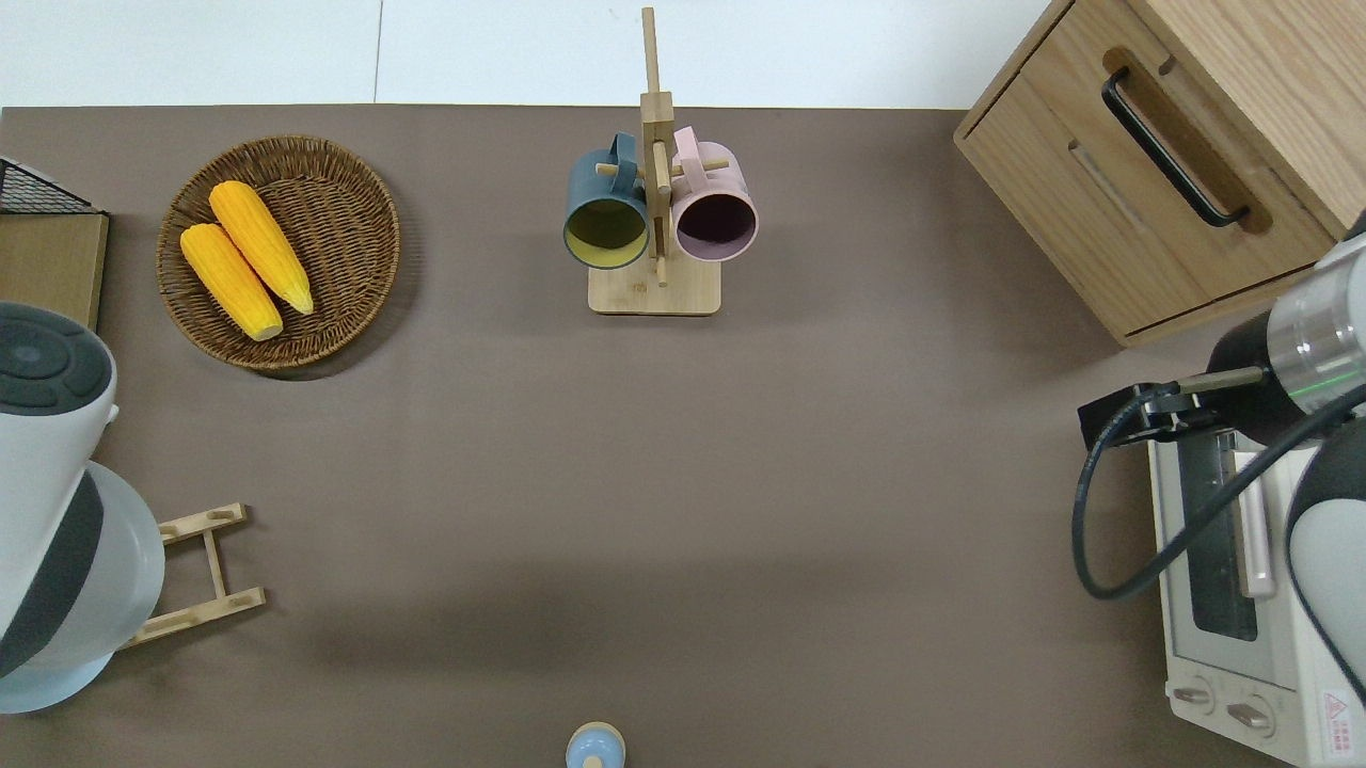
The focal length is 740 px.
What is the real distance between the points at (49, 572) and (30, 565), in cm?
0.9
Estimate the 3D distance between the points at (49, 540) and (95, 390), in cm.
7.2
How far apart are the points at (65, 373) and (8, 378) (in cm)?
2.2
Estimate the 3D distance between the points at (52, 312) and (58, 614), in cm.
14.7
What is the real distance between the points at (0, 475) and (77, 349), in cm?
6.7
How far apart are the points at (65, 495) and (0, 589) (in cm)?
5.0
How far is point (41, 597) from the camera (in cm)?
33.8
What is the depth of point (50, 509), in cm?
34.9
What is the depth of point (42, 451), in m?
0.340
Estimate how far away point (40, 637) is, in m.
0.344
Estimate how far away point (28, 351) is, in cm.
34.6
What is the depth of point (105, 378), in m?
0.365
